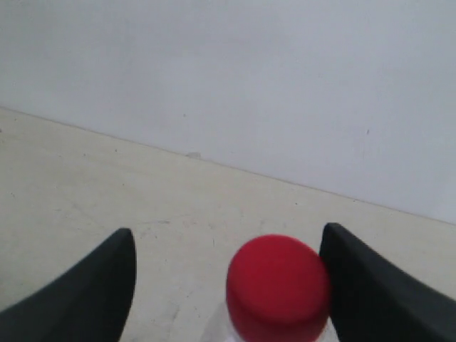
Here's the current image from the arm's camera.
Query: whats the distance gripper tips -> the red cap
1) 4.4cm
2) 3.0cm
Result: 2) 3.0cm
